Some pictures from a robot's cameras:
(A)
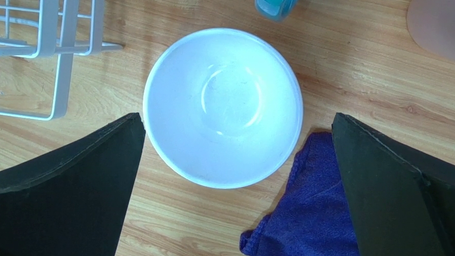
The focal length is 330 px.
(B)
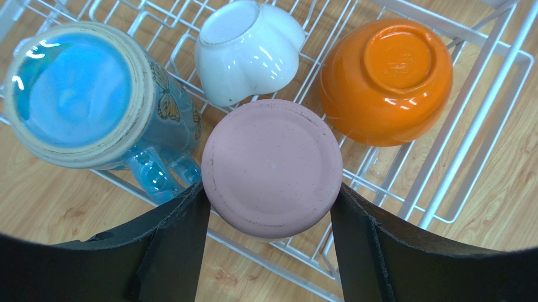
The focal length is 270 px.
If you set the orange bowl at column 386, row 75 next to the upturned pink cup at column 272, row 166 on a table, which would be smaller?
upturned pink cup
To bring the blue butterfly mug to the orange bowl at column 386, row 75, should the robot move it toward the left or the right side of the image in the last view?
right
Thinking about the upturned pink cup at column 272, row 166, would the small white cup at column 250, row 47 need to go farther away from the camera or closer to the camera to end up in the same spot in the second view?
closer
